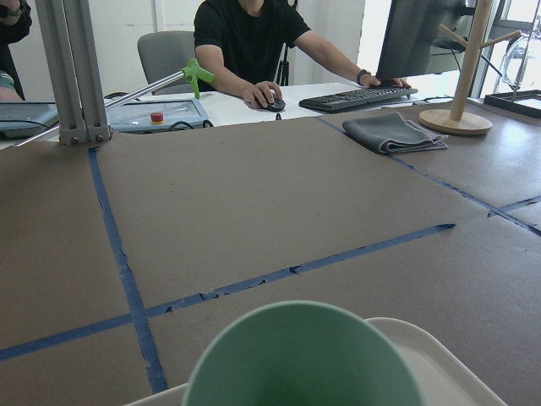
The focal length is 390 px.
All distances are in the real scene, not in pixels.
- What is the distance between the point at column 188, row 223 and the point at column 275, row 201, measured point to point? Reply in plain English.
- The point at column 188, row 223 and the point at column 275, row 201 are 4 inches apart.
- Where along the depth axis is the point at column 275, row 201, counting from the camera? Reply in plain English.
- The range from the camera to the point at column 275, row 201 is 18 inches.
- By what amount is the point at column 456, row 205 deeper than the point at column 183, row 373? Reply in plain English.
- Subtracting the depth of the point at column 183, row 373 from that of the point at column 456, row 205 gives 8 inches.
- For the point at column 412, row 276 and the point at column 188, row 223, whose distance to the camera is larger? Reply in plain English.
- Of the point at column 412, row 276 and the point at column 188, row 223, the camera is farther from the point at column 188, row 223.
